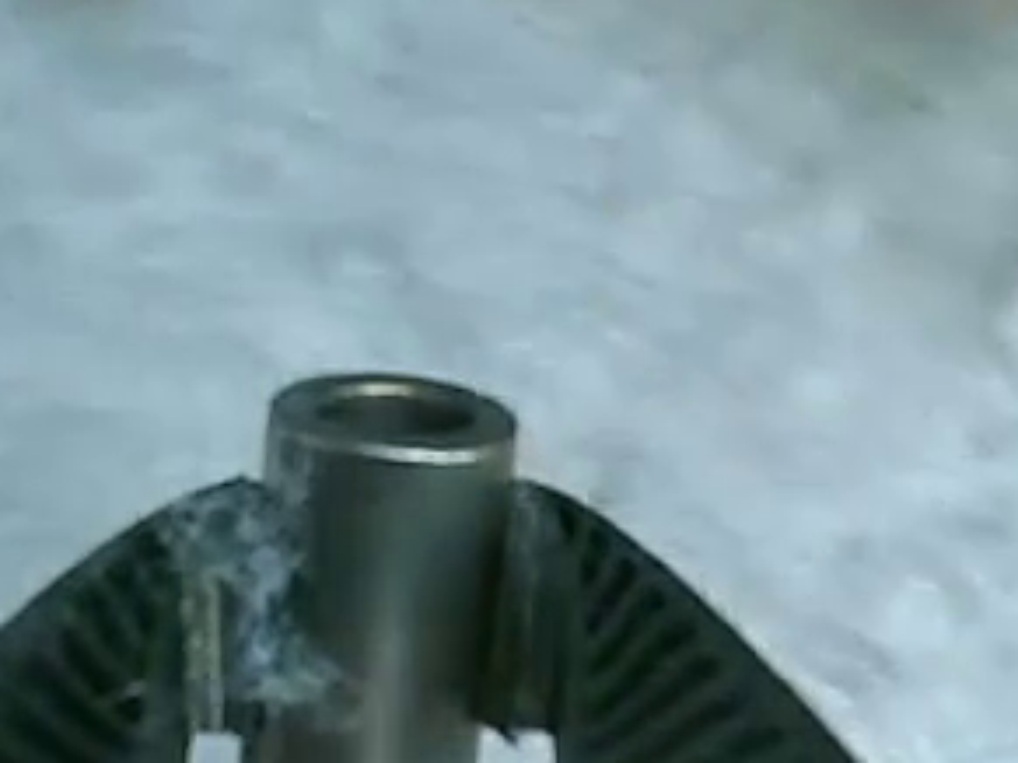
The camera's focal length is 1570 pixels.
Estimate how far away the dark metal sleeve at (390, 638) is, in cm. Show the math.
Real span ≈ 1.5 cm
Opposite edges: (290, 631), (489, 646)
Span in the image = √((489 - 290)² + (646 - 631)²) = 200 px
Depth = focal length · real span / span in the image = 1570 · 1.5 / 200 = 11.8 cm
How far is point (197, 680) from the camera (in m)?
0.11
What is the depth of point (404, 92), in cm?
21.2
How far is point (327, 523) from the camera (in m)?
0.11
